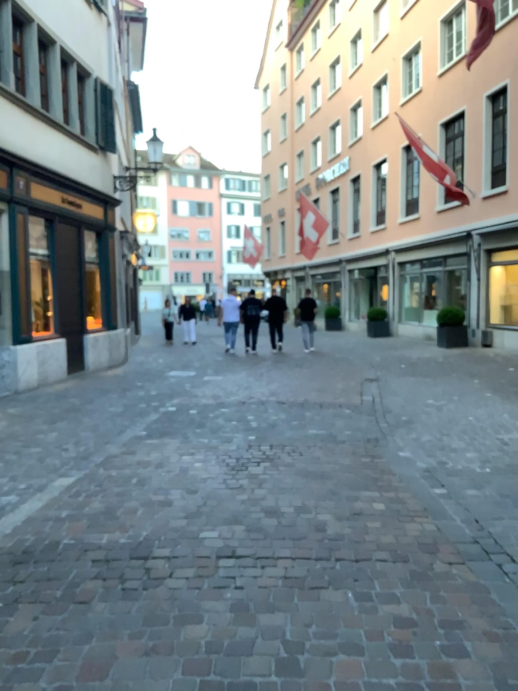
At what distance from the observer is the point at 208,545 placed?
312 centimetres

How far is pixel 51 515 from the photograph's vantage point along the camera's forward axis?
12.0ft

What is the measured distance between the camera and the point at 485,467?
4539 millimetres

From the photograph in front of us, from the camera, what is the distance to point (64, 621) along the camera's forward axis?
241cm

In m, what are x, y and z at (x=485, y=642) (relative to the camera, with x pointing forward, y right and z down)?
(2.27, 0.89, 1.19)

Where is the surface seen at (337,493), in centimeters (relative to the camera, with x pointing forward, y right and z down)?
(396, 54, 106)

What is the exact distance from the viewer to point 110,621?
239cm

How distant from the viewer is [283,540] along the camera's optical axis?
319 centimetres

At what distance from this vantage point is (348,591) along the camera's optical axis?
2.63 metres

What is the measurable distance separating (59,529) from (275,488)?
1.44 meters

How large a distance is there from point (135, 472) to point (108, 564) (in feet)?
5.07

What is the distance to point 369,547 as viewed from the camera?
122 inches

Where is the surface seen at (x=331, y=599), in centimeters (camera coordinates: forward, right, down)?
(256, 33, 115)

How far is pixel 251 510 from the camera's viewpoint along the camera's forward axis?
143 inches

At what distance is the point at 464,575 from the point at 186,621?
138 cm
